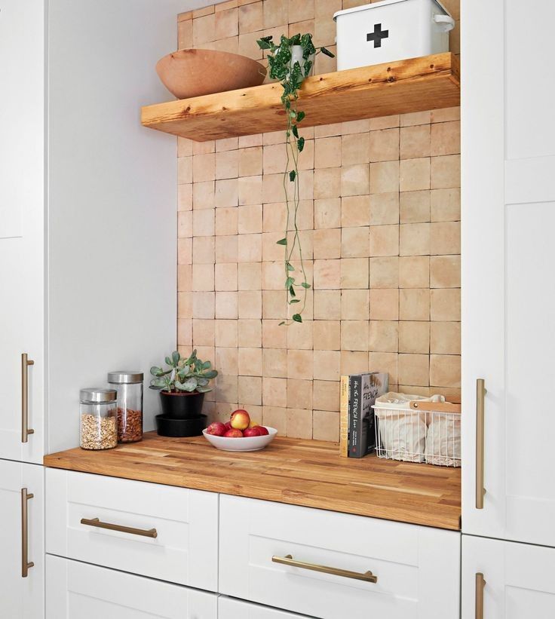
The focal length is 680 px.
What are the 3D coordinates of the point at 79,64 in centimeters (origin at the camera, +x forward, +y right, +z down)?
(212, -62, -77)

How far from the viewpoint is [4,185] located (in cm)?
208

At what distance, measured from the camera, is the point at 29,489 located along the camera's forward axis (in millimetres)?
2023

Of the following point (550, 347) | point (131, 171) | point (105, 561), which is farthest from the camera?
point (131, 171)

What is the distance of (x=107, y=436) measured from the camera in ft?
6.79

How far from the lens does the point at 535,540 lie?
4.45ft

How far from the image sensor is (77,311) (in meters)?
2.12

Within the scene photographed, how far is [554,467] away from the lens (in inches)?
52.8

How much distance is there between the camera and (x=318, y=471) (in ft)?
5.88

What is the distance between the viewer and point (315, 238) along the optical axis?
225 cm

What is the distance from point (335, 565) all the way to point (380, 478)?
262mm

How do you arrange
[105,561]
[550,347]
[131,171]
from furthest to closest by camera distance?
[131,171]
[105,561]
[550,347]

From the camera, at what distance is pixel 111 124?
2244mm

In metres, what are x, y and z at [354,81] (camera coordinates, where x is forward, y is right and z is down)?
(1.88, 0.21, -0.63)

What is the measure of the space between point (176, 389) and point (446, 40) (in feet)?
4.57

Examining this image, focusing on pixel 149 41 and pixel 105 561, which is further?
pixel 149 41

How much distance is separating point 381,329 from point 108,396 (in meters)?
0.87

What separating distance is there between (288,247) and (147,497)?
95 cm

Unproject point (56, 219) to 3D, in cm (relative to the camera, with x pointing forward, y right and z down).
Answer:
(204, -67, -27)

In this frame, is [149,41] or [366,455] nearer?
[366,455]

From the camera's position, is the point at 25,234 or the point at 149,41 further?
the point at 149,41

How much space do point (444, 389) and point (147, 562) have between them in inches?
38.6

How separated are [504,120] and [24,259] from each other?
141 cm
